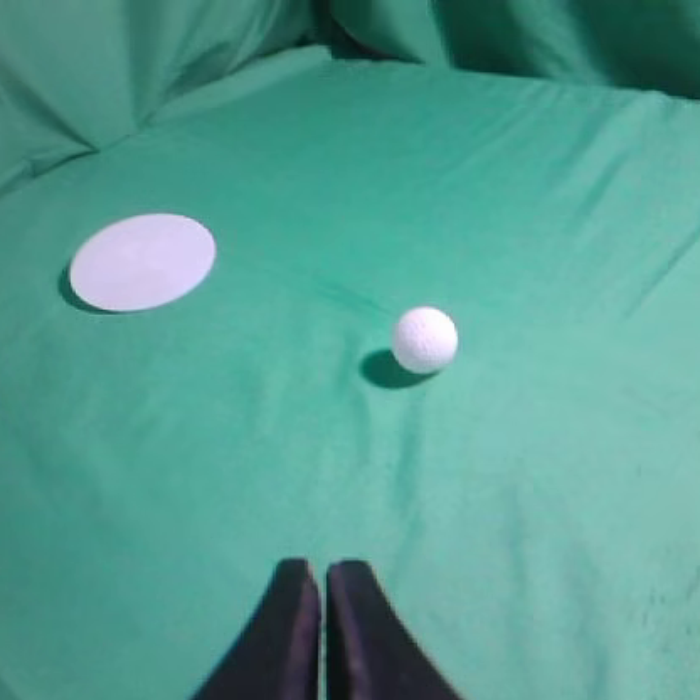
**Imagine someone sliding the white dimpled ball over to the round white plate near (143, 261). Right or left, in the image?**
left

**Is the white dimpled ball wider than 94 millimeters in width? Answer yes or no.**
no

